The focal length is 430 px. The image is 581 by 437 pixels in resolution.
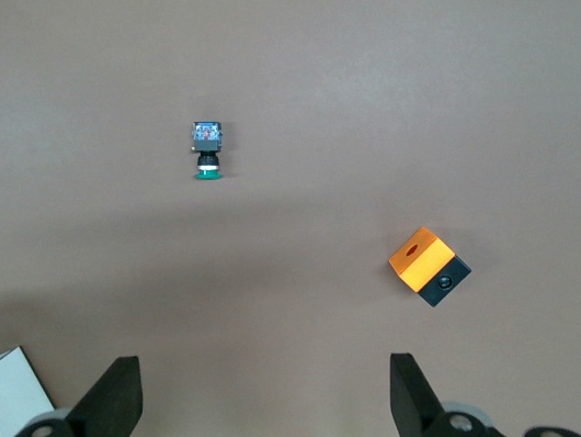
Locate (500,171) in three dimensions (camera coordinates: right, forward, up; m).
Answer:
(0.300, 0.598, 0.067)

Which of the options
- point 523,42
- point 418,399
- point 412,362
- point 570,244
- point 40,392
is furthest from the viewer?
point 40,392

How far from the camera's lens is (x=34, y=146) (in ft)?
2.006

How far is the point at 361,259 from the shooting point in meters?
0.630

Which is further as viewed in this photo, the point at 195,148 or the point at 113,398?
the point at 195,148

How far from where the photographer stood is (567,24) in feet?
1.821

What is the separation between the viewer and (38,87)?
59.5 centimetres

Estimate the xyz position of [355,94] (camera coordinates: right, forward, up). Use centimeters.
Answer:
(9.1, 58.3, 17.1)

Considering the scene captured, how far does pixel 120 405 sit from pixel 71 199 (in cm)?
56.5

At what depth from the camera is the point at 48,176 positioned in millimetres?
619

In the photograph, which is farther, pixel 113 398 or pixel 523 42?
pixel 523 42

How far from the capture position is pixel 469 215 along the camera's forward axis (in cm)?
61.2

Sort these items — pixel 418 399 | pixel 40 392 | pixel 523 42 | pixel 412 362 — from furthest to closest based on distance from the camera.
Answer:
1. pixel 40 392
2. pixel 523 42
3. pixel 412 362
4. pixel 418 399

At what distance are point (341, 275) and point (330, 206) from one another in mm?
105

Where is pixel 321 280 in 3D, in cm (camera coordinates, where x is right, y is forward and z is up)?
(4.7, 63.9, -9.2)

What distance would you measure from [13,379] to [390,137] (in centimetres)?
65.6

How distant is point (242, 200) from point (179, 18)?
264 millimetres

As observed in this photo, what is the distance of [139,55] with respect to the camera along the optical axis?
0.581m

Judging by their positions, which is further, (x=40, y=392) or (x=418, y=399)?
(x=40, y=392)

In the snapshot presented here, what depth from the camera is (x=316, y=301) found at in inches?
25.42

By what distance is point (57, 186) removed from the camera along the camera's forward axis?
2.040 ft

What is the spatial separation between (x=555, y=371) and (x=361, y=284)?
33.7 centimetres

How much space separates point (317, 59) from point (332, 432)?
57.6 cm
